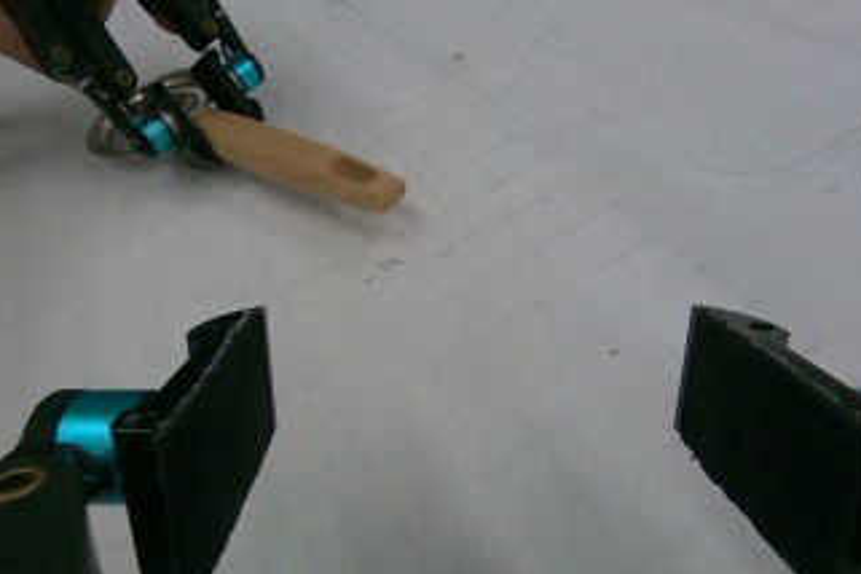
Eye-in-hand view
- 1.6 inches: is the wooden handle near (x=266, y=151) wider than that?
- no
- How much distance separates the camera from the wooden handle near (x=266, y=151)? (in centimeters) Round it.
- 24 centimeters
